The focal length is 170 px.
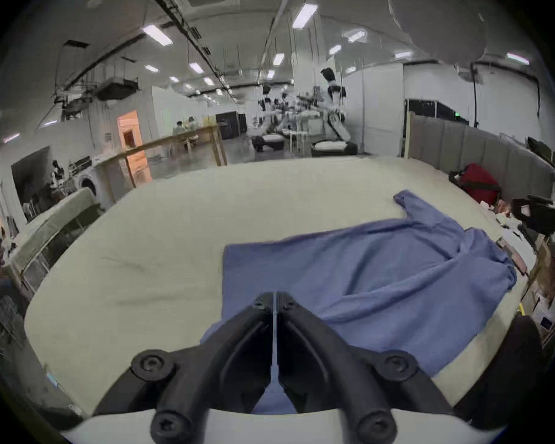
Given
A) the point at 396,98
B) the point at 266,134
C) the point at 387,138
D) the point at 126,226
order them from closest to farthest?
1. the point at 126,226
2. the point at 396,98
3. the point at 387,138
4. the point at 266,134

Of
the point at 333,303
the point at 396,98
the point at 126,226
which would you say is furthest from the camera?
the point at 396,98

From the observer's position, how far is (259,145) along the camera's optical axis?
11.343 feet

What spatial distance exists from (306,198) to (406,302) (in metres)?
0.399

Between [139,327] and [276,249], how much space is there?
0.946 feet

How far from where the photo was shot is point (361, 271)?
25.9cm

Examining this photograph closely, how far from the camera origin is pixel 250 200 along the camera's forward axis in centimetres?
54.1

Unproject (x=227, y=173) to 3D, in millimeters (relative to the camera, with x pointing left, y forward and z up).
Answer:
(260, 847, 252)

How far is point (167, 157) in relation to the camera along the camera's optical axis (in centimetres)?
542.1

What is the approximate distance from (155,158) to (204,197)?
7.013 metres

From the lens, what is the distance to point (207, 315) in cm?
21.8

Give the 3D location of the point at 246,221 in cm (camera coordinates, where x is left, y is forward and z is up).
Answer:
(7.8, 43.7, 0.2)

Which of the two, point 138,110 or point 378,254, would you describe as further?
point 138,110

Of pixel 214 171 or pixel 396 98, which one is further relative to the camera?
pixel 396 98

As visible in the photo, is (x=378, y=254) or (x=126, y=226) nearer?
(x=378, y=254)

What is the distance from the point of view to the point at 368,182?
62.5cm

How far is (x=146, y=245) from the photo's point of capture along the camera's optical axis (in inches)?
14.67

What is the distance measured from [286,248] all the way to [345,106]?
4174 millimetres

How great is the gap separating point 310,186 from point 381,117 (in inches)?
114.16

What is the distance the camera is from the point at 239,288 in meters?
0.260

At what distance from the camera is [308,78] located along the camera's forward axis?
168.78 inches

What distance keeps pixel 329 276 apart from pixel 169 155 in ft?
23.808

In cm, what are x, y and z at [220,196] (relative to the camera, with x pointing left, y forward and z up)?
(20.4, 59.2, 9.1)
